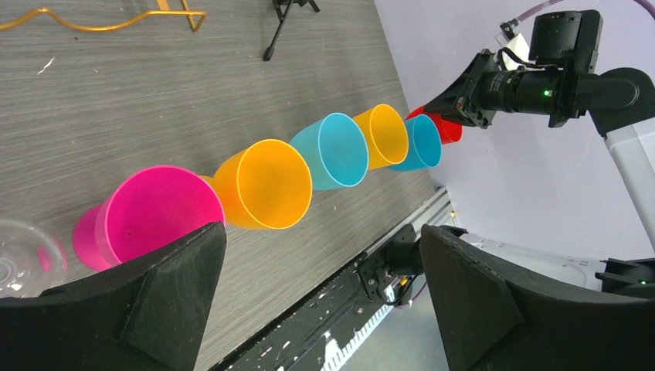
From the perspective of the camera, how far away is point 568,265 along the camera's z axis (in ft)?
1.497

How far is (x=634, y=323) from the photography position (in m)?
0.047

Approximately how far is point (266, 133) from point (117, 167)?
211 millimetres

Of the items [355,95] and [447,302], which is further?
[355,95]

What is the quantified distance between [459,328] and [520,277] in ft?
0.101

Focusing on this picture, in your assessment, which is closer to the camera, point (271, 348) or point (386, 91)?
point (271, 348)

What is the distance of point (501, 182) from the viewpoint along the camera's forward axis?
772 millimetres

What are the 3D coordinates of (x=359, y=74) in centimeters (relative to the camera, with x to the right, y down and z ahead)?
(6.8, -23.6, 70.5)

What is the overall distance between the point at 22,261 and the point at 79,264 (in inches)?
7.15

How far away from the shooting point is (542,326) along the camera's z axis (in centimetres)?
6.4

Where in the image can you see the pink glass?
(150,212)

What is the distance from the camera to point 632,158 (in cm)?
37.5

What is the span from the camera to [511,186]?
0.761 metres

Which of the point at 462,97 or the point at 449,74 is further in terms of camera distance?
the point at 449,74

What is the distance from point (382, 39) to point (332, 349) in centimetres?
67.7

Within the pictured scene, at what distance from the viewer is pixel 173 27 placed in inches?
17.14

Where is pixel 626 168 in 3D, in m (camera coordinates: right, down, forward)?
(0.346, -0.020, 0.381)

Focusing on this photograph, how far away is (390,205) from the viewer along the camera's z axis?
0.705 meters
